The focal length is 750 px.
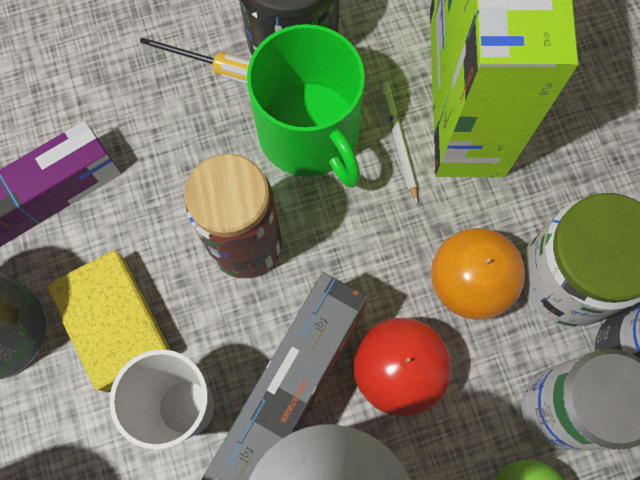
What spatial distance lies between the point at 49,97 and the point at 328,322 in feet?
1.15

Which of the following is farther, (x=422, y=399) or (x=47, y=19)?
(x=47, y=19)

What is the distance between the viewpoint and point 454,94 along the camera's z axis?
57.1 centimetres

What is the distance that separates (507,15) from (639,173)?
26.2 centimetres

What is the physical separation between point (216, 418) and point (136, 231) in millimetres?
176

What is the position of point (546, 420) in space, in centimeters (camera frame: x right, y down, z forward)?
(16.5, 13.2, 54.9)

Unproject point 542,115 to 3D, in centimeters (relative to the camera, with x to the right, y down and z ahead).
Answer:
(16.1, -9.0, 54.6)

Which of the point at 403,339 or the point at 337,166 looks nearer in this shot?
the point at 403,339

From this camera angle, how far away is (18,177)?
2.038 ft

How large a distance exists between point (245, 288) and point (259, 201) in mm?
144

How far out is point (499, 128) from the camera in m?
0.57

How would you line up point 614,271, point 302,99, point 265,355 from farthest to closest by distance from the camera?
point 302,99
point 265,355
point 614,271

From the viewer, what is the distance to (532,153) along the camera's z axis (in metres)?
0.68

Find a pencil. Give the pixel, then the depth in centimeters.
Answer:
[399,139], 67.1 centimeters

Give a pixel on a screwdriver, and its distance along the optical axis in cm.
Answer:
(220,62), 67.9 cm

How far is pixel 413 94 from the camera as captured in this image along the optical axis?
0.69m

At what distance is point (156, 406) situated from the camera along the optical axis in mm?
604

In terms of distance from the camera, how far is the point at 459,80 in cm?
55.0

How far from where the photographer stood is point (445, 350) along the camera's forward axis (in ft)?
1.89
